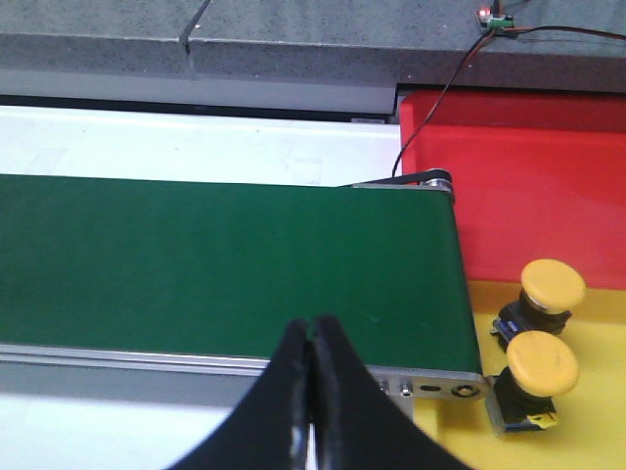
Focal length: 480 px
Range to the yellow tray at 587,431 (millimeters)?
313
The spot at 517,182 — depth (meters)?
0.475
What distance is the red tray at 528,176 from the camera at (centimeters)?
48.0
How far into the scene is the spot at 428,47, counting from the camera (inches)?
18.6
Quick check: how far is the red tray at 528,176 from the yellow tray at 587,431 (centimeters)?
24.8
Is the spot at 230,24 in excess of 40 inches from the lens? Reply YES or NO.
NO
